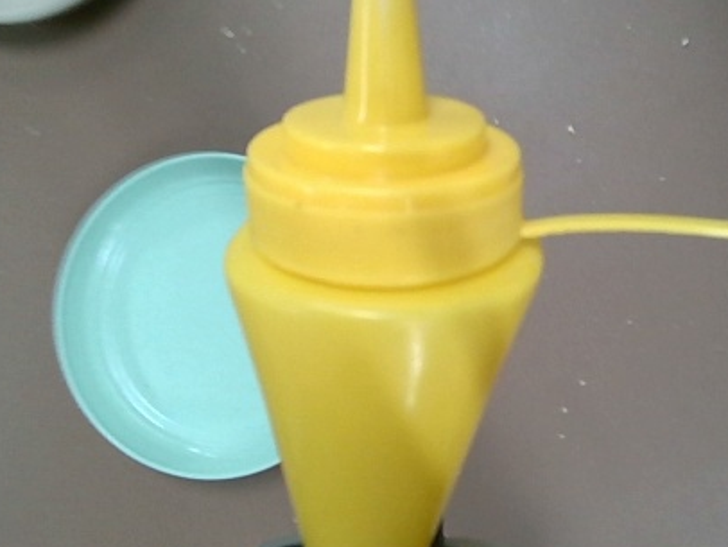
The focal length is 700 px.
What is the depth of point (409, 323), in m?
0.083
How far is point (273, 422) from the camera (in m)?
0.094
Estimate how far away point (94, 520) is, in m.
0.453
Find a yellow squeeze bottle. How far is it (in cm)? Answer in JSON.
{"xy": [386, 264], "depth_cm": 8.3}
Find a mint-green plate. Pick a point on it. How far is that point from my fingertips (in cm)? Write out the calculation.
Where the fingertips would meet: at (398, 512), depth ≈ 16.4 cm
Mint-green plate: at (158, 368), depth ≈ 44.4 cm
Ahead = object depth − fingertip depth = 44.4 − 16.4 = 28.0 cm
Right of the fingertips ≈ -17.2 cm
Down from the fingertips ≈ 1.0 cm
Distance = √(ahead² + right² + down²) = √(28.0² + (-17.2)² + 1.0²) = 32.9 cm
